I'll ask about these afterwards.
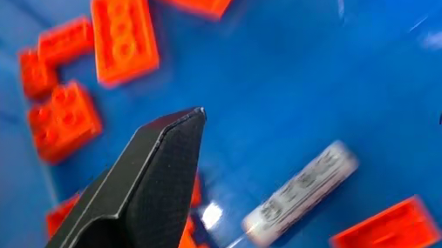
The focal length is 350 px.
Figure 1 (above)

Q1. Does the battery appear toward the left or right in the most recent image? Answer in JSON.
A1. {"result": "right"}

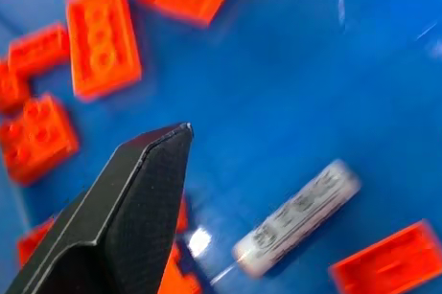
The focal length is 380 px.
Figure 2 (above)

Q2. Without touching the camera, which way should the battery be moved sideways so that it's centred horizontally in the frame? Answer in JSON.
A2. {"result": "left"}

